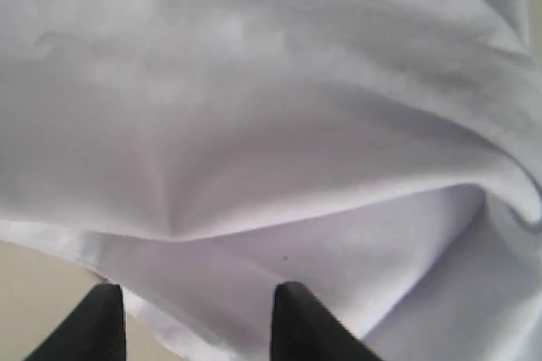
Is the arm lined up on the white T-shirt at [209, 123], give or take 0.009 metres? No.
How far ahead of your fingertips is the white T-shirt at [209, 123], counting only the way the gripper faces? 8.7 centimetres.
